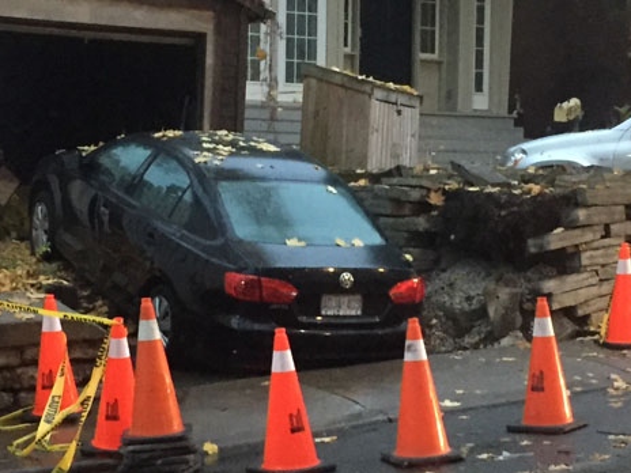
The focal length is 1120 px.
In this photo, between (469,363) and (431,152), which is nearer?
(469,363)

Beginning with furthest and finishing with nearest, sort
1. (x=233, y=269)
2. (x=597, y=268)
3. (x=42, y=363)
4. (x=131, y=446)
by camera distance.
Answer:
(x=597, y=268), (x=233, y=269), (x=42, y=363), (x=131, y=446)

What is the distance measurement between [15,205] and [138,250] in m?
4.31

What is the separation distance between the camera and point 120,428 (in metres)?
5.75

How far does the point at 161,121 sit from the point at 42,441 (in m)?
8.89

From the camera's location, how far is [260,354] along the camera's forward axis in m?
7.60

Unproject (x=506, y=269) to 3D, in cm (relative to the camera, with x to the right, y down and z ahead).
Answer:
(166, 29, 970)

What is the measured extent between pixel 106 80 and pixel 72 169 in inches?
217

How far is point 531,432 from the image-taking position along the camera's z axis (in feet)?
20.7

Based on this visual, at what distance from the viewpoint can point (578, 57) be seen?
878 inches

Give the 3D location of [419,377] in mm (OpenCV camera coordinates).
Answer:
(524, 709, 5621)

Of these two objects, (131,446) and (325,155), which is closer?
(131,446)

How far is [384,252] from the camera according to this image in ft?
27.0

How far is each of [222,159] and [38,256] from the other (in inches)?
84.1

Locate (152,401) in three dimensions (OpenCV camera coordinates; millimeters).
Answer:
(-789, 802, 5432)

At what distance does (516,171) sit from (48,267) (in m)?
4.52

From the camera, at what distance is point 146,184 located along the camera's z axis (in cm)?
878

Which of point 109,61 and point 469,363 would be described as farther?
point 109,61

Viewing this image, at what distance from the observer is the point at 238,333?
754cm

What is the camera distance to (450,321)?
966 centimetres

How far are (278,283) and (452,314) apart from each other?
8.56ft

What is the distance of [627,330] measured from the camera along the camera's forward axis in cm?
878

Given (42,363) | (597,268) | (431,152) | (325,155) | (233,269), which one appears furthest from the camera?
(431,152)
